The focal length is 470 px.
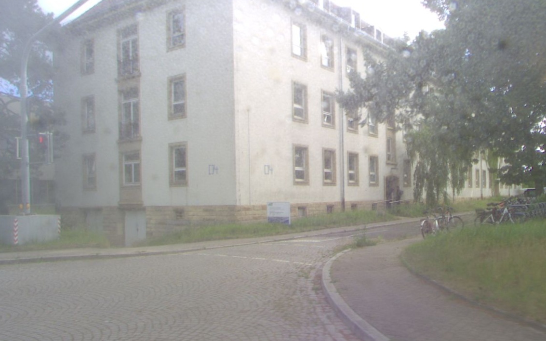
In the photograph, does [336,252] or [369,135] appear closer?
[336,252]

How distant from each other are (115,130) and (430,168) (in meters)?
27.1

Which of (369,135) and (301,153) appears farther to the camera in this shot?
(369,135)

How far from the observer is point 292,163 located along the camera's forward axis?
87.3 feet

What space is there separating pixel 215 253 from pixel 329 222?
1137 centimetres

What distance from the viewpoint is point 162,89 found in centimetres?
2698

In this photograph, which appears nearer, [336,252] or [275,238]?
[336,252]

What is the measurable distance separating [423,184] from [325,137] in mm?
11664

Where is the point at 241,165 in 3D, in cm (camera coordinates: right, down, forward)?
(-146, -21, 2347)

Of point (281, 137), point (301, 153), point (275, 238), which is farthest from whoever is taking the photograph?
point (301, 153)

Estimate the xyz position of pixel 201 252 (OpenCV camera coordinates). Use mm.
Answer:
(-1975, 2220, 13463)

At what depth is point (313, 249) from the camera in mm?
13490

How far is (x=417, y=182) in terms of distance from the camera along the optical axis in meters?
37.0

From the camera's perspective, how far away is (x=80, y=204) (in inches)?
1260

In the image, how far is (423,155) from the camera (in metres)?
36.3

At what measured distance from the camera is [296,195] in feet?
87.5

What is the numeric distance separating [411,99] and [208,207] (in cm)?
1484

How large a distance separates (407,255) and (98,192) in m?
24.8

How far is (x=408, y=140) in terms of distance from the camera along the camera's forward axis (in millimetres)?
36978

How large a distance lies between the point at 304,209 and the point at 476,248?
1745 centimetres

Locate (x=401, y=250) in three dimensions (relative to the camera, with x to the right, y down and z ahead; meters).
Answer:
(3.40, 2.02, 12.17)

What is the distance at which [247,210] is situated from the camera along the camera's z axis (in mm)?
23613

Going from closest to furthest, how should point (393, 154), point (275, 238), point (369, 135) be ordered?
point (275, 238) < point (369, 135) < point (393, 154)
